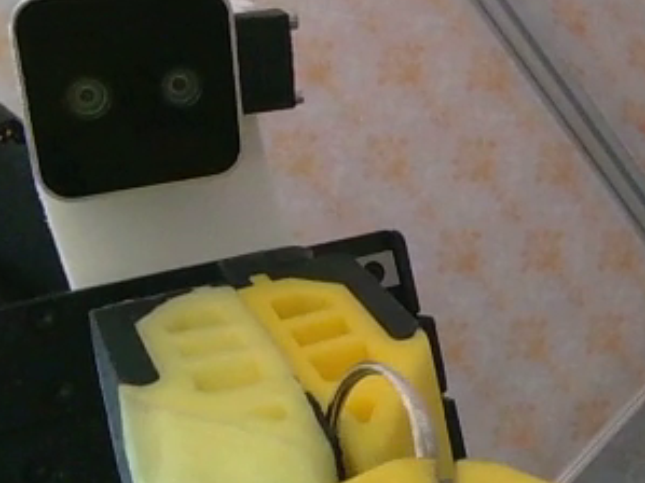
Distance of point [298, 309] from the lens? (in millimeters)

It's roughly 160 mm from the lens.

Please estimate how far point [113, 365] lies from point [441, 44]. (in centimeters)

~73.9 cm

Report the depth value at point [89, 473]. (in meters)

Estimated at 0.179 m.

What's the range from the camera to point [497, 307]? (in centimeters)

I'd estimate 86.9 cm.

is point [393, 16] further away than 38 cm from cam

yes

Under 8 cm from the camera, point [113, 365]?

no

